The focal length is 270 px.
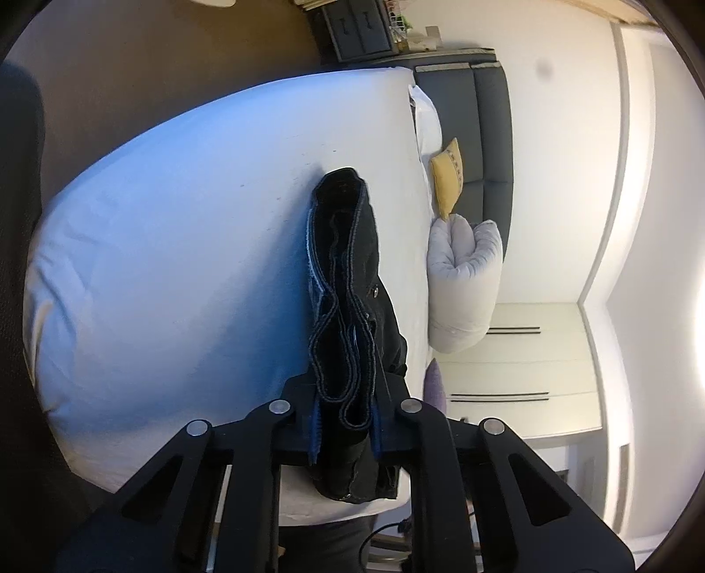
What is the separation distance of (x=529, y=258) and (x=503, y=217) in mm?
783

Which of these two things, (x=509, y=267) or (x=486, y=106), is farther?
(x=509, y=267)

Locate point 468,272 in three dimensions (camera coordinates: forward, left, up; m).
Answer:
(1.480, -0.684, 0.081)

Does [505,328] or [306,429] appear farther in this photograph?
[505,328]

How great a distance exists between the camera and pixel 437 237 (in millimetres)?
1708

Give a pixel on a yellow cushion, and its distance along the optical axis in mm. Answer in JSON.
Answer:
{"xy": [447, 176], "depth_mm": 1533}

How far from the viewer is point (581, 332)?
253.3 cm

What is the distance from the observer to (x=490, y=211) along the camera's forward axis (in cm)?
203.2

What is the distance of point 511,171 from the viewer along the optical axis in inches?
67.50

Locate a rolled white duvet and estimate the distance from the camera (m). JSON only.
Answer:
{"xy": [463, 282], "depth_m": 1.446}

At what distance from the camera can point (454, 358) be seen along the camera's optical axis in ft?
9.760

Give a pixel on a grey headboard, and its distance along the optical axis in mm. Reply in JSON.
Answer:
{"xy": [489, 132], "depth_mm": 1549}

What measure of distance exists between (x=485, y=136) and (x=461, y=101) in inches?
12.40

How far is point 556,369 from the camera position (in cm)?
242.8

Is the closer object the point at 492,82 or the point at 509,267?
the point at 492,82

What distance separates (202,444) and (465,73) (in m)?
2.102

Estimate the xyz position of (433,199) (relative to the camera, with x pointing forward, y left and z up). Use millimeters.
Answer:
(1654, -541, 564)

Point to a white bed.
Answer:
[176, 265]

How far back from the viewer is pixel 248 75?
87.5 centimetres

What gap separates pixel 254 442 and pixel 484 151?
7.119 feet

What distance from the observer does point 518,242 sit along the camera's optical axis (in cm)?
234.1
